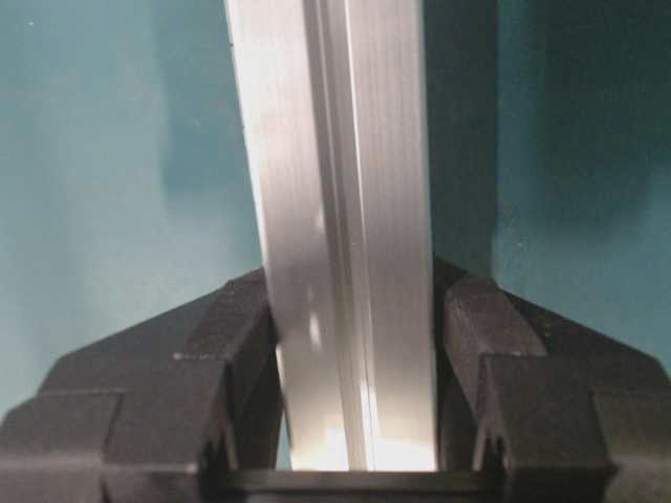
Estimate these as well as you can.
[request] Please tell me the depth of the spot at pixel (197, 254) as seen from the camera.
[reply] 17.3 centimeters
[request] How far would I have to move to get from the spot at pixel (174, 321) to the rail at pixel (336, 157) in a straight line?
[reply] 3.7 centimeters
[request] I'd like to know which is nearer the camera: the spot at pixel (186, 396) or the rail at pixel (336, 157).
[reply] the spot at pixel (186, 396)
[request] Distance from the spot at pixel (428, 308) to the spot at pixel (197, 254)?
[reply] 7.6 centimeters
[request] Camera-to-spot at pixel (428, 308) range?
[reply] 11.7 centimeters
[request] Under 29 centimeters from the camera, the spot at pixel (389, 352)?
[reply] yes
